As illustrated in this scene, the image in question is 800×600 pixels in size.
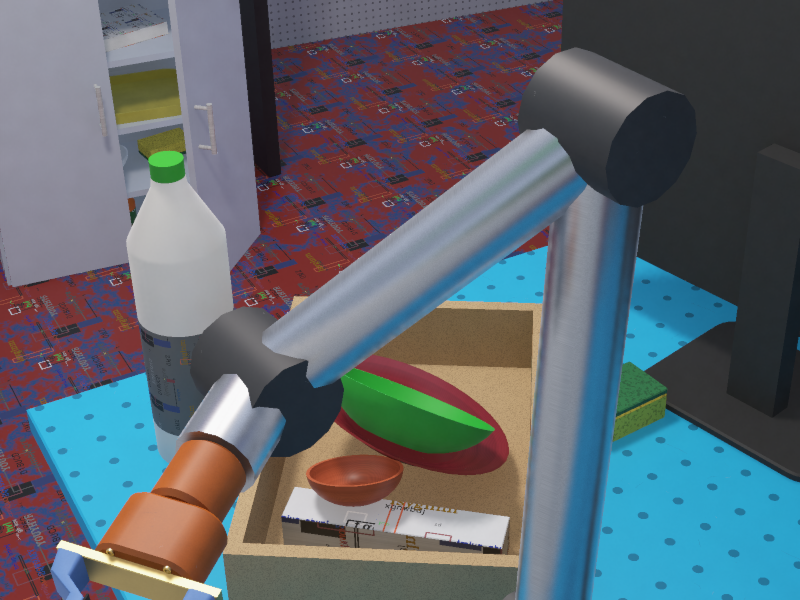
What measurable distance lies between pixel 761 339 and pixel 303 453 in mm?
451

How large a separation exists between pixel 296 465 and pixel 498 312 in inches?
10.25

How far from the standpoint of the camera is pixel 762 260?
51.45 inches

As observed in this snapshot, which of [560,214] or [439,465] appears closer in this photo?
[560,214]

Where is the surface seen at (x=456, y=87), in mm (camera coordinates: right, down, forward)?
(146, -549, 3645)

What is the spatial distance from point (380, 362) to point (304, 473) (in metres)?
0.13

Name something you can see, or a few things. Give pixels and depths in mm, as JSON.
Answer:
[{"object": "bowl", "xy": [355, 475], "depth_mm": 1267}]

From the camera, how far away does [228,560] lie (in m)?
1.15

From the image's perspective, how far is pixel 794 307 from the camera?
131.2 centimetres

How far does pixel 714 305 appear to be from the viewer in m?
1.56

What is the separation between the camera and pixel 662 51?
52.58 inches

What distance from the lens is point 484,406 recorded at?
141.4cm

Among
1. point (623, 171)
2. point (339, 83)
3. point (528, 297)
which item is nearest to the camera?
point (623, 171)

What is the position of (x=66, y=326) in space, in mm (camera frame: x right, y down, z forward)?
(-655, 52, 2773)

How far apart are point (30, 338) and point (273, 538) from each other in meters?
1.60

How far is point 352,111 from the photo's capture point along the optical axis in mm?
3542

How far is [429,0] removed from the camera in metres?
3.98

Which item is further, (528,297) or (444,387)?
(528,297)
